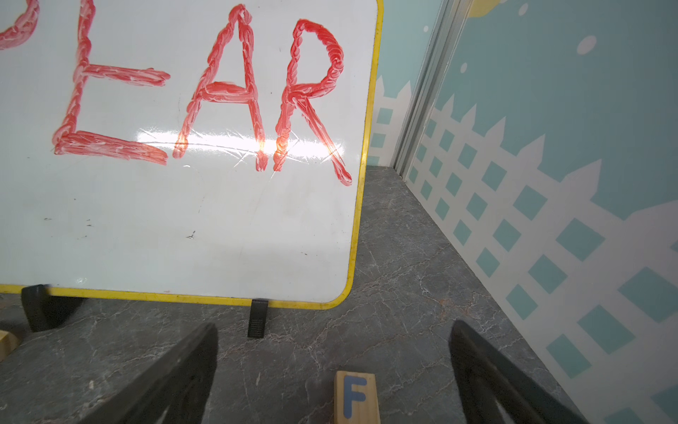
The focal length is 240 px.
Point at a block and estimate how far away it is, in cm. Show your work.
Location: (356, 405)
Opposite edges: (334, 397), (376, 397)
Size in the image = 376 - 334 = 42 px
Actual size ≈ 3.1 cm
Distance from the camera = focal length × actual size / size in the image = 240 × 3.1 / 42 = 17.7 cm
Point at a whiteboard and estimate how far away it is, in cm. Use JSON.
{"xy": [140, 215], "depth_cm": 19.3}
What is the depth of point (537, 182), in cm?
27.5
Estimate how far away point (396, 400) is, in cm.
18.3
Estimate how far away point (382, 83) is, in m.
0.475
